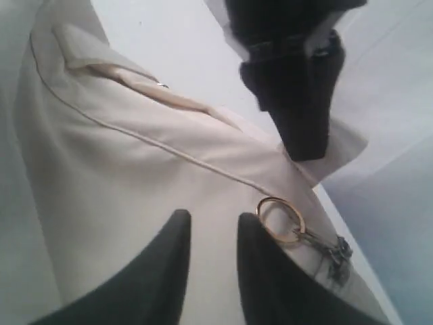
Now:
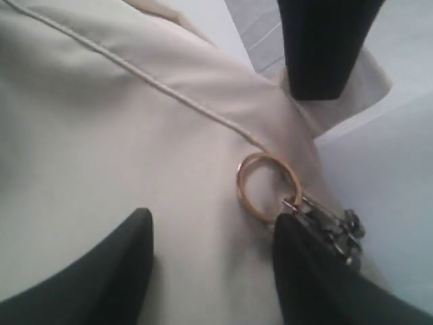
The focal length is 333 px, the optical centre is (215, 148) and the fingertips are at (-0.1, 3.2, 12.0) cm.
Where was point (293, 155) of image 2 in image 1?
[296, 201]
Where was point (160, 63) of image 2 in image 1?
[197, 147]
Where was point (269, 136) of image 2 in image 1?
[277, 189]
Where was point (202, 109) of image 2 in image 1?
[228, 174]
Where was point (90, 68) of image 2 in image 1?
[151, 157]
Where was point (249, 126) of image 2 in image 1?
[261, 182]
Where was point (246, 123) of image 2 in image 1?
[259, 180]
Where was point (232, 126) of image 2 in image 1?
[249, 184]
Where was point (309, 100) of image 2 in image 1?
[304, 161]
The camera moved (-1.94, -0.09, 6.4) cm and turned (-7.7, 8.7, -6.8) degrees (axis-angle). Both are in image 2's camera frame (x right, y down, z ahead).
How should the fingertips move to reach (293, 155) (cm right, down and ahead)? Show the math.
In image 1: (296, 201)
Lens distortion: small
With the camera's turn undone = (296, 201) rotated by (7.7, -8.7, 6.8) degrees = (239, 161)
Disparity in x = 239 − 293 = -54 px
Pixels from centre = 239 − 215 = 24 px
Depth = (focal length × move right − pixels from centre × move ahead) / disparity = (333 × (-1.94) − 24 × 6.4) / (-54) = (-646.02 − 153.6) / (-54) = -799.62 / (-54) = 14.8 cm
Right of the camera = (x − centre x) × depth / focal length = (293 − 215) × 14.8 / 333 = 3.5 cm
Down from the camera = (y − centre y) × depth / focal length = (155 − 148) × 14.8 / 333 = 0.3 cm
From the fingertips = (right, down, depth) − fingertips = (3.5, 0.3, 14.8) − (-0.1, 3.2, 12.0) = (3.6, -2.9, 2.8) cm
If I closed now, would that point be between the fingertips? no
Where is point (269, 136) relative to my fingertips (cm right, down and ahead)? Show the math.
In image 1: (277, 189)
Lens distortion: small
With the camera's turn undone = (277, 189) rotated by (7.7, -8.7, 6.8) degrees = (223, 148)
Disparity in x = 223 − 269 = -46 px
Pixels from centre = 223 − 215 = 8 px
Depth = (focal length × move right − pixels from centre × move ahead) / disparity = (333 × (-1.94) − 8 × 6.4) / (-46) = (-646.02 − 51.2) / (-46) = -697.22 / (-46) = 15.2 cm
Right of the camera = (x − centre x) × depth / focal length = (269 − 215) × 15.2 / 333 = 2.5 cm
Down from the camera = (y − centre y) × depth / focal length = (136 − 148) × 15.2 / 333 = -0.5 cm
From the fingertips = (right, down, depth) − fingertips = (2.5, -0.5, 15.2) − (-0.1, 3.2, 12.0) = (2.6, -3.7, 3.2) cm
If I closed now, would that point be between the fingertips? no
